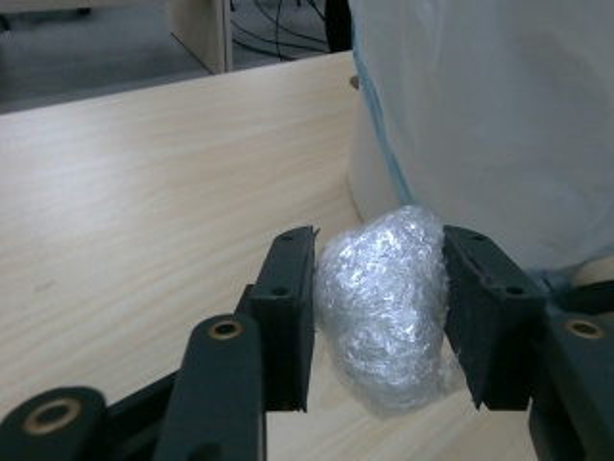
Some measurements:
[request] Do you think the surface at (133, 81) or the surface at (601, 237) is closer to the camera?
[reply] Pretty sure it's the surface at (601, 237).
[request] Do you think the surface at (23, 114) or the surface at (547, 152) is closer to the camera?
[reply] Pretty sure it's the surface at (547, 152).
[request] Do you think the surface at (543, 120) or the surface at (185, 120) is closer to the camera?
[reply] Pretty sure it's the surface at (543, 120).
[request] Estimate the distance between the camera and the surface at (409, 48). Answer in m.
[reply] About 0.181 m.
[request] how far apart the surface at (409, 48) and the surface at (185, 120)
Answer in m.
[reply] Roughly 0.267 m in a straight line.
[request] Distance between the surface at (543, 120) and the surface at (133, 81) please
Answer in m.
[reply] approx 1.798 m
